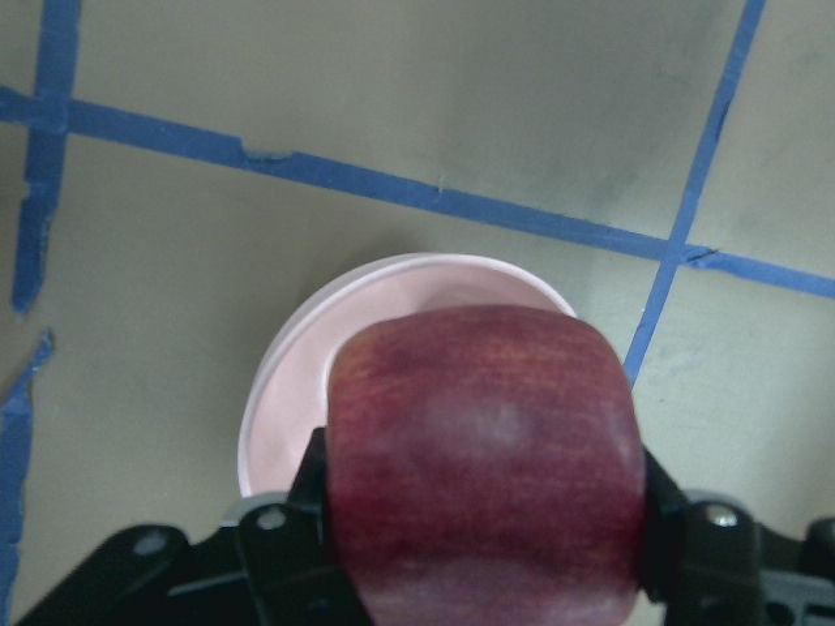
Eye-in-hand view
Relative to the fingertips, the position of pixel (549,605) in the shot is lower.
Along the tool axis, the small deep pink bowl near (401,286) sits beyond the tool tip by 42 millimetres.
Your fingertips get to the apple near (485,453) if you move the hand 1 millimetre right, 18 millimetres up and 36 millimetres back.
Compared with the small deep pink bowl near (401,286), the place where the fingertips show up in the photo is lower.
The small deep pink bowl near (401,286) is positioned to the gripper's left.
